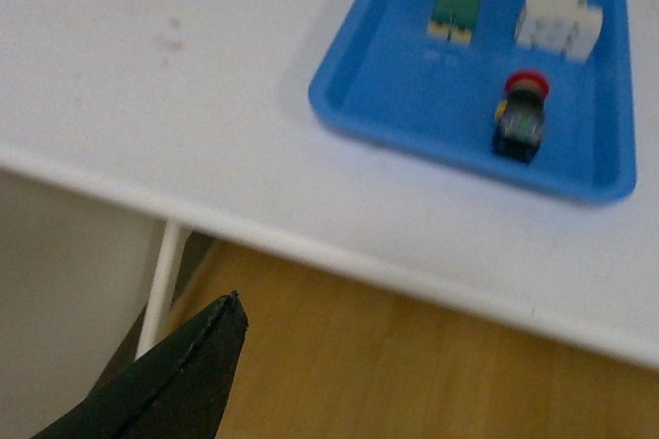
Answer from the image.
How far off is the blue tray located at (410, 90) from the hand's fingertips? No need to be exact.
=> 0.38m
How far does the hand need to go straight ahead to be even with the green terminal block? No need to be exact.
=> 0.43m
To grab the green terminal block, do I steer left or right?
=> Right
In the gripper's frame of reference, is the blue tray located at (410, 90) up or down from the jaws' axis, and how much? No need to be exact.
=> Down: 0.09m
